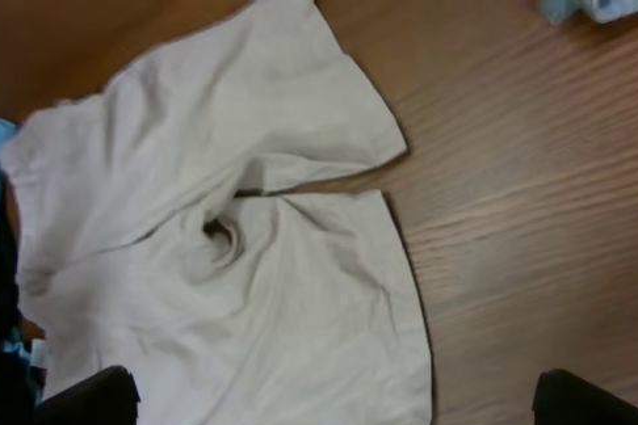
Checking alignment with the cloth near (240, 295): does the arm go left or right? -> Left.
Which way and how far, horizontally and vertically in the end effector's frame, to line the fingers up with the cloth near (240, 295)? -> 0.105 m to the left and 0.183 m down.
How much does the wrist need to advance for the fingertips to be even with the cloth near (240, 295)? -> ~0.323 m.
